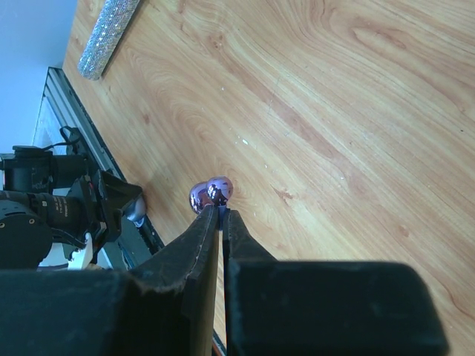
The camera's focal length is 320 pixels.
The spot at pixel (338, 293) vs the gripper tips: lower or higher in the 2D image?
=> lower
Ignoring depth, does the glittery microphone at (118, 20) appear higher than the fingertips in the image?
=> yes
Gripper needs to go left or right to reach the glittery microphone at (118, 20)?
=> left
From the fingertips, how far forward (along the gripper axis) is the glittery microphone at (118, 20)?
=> 39.6 cm
